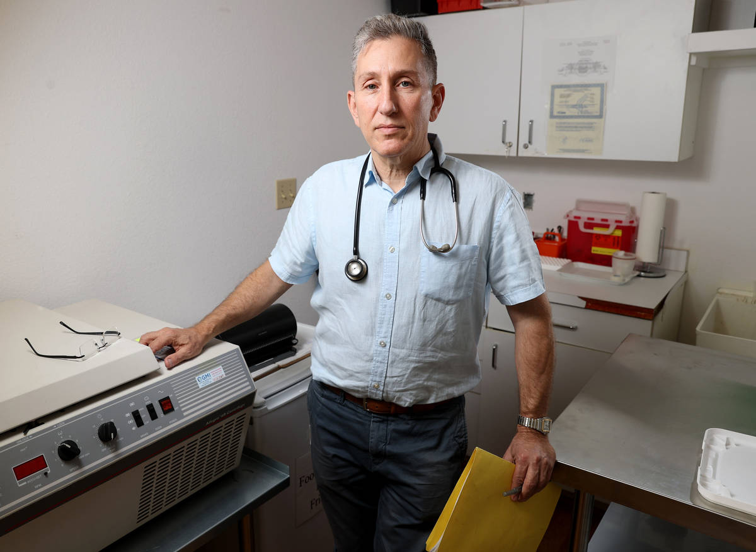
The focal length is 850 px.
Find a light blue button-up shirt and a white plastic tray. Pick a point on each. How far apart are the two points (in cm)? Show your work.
Light blue button-up shirt: pixel (403, 276), depth ≈ 170.5 cm
White plastic tray: pixel (593, 273), depth ≈ 284.3 cm
Offset across the image ≈ 66.7 cm
Depth offset = 284.3 - 170.5 = 113.8 cm
Straight-line distance = √(offset across the image² + depth offset²) = √(66.7² + 113.8²) = 131.9 cm
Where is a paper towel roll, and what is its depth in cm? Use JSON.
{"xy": [650, 226], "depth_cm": 279.0}
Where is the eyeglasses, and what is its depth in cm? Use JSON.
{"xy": [86, 345], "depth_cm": 160.0}
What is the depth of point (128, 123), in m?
2.124
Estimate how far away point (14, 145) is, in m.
1.894
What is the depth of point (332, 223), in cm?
178.1
